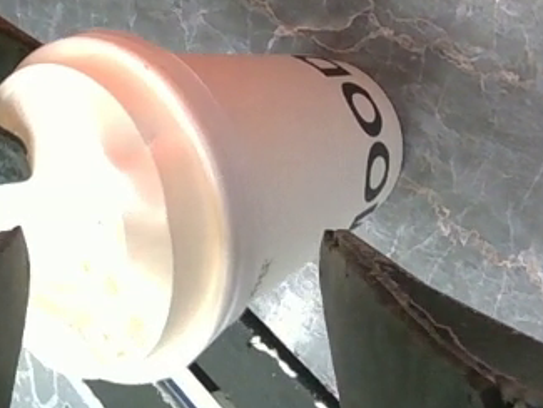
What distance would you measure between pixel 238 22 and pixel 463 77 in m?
0.092

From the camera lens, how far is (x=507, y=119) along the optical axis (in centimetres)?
23.1

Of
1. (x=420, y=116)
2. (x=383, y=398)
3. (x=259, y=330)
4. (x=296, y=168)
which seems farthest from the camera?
(x=259, y=330)

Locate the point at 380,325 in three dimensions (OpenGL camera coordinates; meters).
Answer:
(0.015, -0.017, -0.109)

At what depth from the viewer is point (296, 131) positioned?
194 mm

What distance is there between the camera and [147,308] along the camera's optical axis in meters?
0.165

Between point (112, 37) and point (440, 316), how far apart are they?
10.6 cm

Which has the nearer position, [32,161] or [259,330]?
[32,161]

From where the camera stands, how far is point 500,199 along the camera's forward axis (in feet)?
0.784

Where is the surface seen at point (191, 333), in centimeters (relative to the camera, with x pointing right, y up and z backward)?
(-1.9, -3.0, -17.0)

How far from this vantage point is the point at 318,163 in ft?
0.655

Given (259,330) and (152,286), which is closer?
(152,286)

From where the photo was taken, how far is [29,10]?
355mm

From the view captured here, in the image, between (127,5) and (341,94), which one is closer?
(341,94)

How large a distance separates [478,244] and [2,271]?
0.553 ft

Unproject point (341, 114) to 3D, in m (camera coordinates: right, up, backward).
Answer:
(0.020, 0.027, -0.219)

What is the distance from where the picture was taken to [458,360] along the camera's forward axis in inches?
3.36

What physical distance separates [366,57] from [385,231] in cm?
6.2

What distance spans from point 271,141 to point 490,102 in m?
0.086

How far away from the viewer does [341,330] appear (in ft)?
0.435

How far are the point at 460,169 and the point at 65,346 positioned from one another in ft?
0.451

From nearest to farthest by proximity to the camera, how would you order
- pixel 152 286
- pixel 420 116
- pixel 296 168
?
pixel 152 286 → pixel 296 168 → pixel 420 116

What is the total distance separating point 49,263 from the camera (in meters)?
0.183
